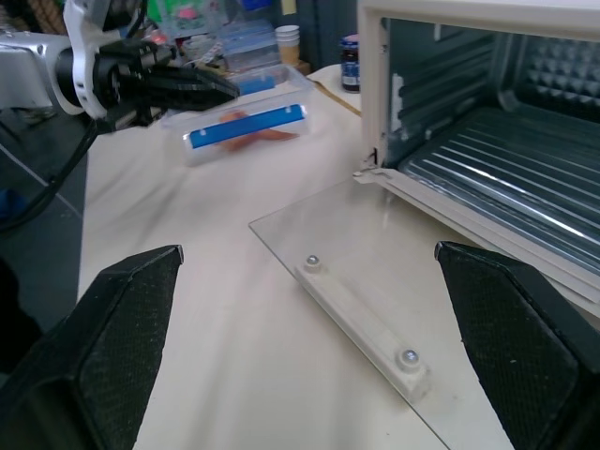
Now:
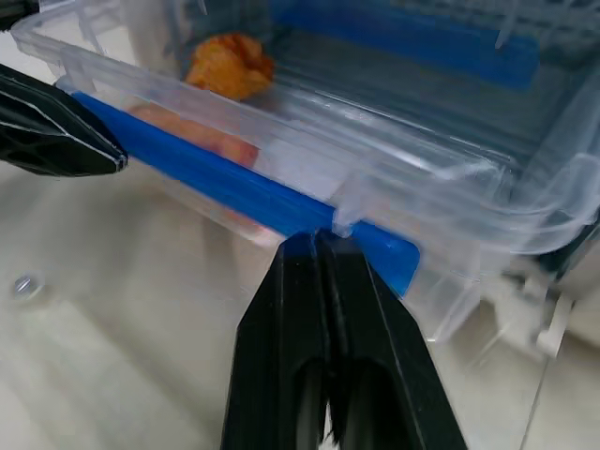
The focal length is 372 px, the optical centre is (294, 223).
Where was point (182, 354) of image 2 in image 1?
[395, 302]
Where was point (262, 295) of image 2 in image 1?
on the gripper
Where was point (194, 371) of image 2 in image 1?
[403, 312]
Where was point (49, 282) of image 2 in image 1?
[314, 250]
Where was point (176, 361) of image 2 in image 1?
[392, 305]
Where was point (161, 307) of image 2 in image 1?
[381, 275]
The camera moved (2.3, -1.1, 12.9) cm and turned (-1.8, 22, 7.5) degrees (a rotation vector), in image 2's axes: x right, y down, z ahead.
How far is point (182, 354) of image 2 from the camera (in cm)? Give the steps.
In image 1: (395, 302)
Lens distortion: small
Corrected for the turn = (395, 302) rotated by (1.8, -22, -7.5) degrees = (258, 283)
Parallax in x = 258 - 182 = 76 px
Pixels from centre = 258 - 294 = -36 px
Depth = (focal length × move right - pixels from centre × move ahead) / parallax = (372 × 2.3 - (-36) × 12.9) / 76 = (855.6 - (-464.4)) / 76 = 1320 / 76 = 17.4 cm
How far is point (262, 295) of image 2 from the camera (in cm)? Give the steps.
In image 1: it moves with the camera, so can't triangulate
Depth ≈ 7.0 cm
